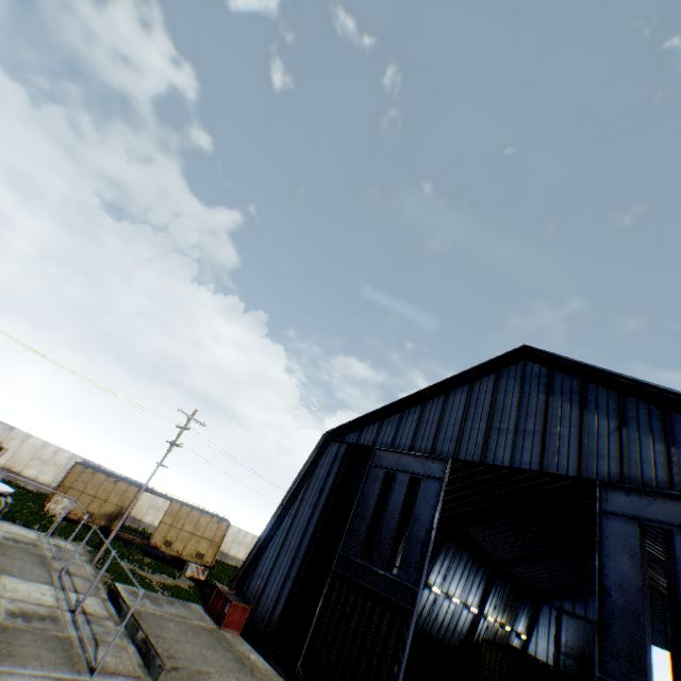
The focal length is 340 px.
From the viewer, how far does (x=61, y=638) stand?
35.4ft

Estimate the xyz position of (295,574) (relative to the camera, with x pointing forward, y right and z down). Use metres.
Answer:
(17.61, -2.34, 12.08)

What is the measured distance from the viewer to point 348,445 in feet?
68.2

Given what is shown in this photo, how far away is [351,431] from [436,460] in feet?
20.6

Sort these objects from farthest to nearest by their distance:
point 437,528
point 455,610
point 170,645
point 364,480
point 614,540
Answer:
point 455,610 > point 437,528 > point 364,480 > point 170,645 > point 614,540

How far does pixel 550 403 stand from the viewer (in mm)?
15156

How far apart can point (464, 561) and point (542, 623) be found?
76.4 feet

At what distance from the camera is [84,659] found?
10.4 m

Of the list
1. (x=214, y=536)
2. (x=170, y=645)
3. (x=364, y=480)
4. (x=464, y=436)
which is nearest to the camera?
(x=170, y=645)

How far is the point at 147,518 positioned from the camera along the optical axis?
3384 cm

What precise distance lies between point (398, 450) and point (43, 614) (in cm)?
1521

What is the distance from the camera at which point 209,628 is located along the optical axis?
15.8m

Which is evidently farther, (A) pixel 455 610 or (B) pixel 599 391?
(A) pixel 455 610

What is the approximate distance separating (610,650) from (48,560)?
22540 mm

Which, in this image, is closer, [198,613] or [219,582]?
[198,613]

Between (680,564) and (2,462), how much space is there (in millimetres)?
40797

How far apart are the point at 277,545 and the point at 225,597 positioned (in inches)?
134

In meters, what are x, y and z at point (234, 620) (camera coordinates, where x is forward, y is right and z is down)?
(16.78, -5.22, 13.82)

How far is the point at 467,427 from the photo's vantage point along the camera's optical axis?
16.9 m

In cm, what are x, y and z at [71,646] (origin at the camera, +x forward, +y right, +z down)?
(1067, -842, 959)

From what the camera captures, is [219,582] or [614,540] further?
[219,582]

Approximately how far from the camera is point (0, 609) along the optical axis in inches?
425

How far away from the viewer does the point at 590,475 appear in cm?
1264
